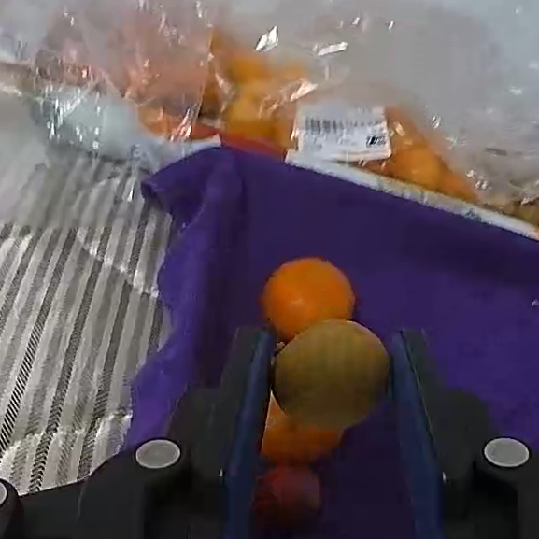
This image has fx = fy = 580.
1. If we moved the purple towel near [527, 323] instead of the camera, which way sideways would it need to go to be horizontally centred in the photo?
left
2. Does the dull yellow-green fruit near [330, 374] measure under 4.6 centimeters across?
yes
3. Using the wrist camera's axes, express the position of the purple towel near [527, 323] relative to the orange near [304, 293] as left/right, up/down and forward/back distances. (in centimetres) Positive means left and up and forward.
(-12.5, -3.4, +8.3)
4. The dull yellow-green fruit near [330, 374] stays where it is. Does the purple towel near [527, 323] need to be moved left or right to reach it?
left
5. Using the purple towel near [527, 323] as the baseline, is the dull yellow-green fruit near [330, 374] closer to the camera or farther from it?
closer
